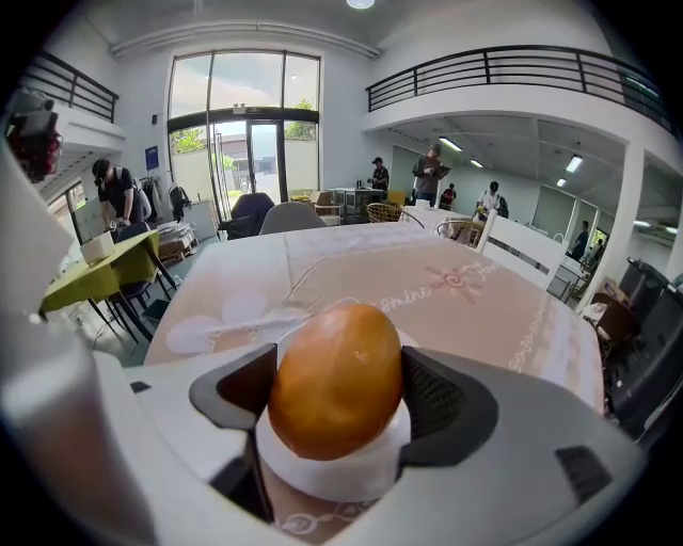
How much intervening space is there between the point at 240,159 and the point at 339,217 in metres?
2.72

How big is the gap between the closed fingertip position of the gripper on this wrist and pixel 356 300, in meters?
0.11

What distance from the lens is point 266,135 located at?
291.3cm

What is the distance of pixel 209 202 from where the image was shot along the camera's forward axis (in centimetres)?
258.2

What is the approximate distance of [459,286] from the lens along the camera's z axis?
242mm

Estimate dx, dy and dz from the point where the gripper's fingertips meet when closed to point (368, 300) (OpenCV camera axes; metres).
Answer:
(0.046, -0.011, 0.106)

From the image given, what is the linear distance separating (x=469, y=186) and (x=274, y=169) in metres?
6.36

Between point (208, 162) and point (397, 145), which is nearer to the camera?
point (208, 162)

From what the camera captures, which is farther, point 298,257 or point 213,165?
point 213,165

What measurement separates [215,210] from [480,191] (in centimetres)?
798.7

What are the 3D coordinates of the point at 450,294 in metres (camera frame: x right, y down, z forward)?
(0.175, 0.040, 0.222)

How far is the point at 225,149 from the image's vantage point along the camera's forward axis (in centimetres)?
266.1

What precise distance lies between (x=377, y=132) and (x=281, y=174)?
3.04 metres

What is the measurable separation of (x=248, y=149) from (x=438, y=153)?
3.87 meters

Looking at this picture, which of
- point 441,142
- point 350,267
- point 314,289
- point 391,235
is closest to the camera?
point 314,289

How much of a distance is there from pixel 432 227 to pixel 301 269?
1.68 metres

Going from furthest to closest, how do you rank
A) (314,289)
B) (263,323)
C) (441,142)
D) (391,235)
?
1. (441,142)
2. (391,235)
3. (314,289)
4. (263,323)

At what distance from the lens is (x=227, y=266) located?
0.28 metres

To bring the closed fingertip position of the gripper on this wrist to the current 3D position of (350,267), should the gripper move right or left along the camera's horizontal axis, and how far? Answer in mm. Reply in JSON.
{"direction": "right", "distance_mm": 26}

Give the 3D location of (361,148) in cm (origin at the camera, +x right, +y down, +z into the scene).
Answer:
(59.7, -338.7, 386.8)

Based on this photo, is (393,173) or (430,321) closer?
(430,321)

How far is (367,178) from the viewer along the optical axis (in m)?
4.42

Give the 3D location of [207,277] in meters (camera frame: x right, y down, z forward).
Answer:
(-0.242, 0.016, 0.245)

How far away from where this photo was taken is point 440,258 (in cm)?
33.4

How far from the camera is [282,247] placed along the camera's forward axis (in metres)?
0.36

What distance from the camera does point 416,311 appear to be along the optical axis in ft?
0.63
